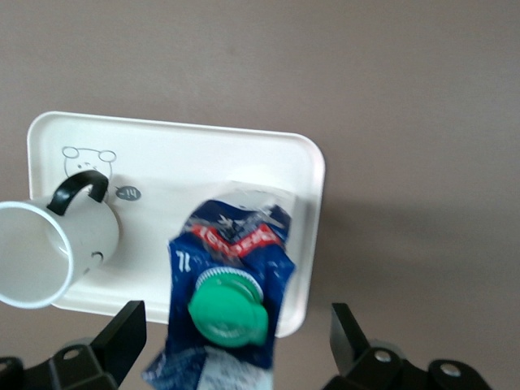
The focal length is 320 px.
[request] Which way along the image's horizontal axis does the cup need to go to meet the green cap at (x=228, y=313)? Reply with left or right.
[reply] right
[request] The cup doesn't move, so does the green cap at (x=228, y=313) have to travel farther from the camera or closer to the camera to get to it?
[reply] farther
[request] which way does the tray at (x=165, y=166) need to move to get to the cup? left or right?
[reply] left
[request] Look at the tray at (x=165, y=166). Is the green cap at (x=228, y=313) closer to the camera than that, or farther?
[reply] closer
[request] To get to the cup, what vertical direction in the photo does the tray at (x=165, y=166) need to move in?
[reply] down
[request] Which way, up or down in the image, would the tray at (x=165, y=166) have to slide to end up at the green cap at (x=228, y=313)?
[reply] down
